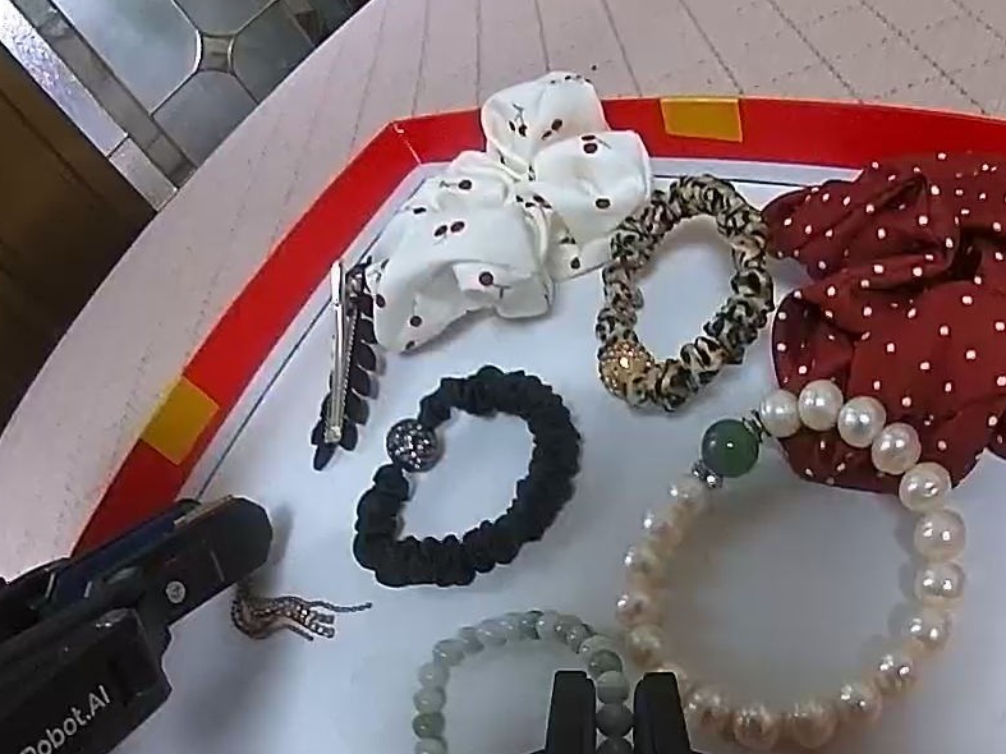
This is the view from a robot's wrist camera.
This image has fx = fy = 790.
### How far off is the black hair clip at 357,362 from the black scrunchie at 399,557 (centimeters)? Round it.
7 centimetres

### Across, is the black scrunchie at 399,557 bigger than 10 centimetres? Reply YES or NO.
NO

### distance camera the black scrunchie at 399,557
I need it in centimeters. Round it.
18 centimetres

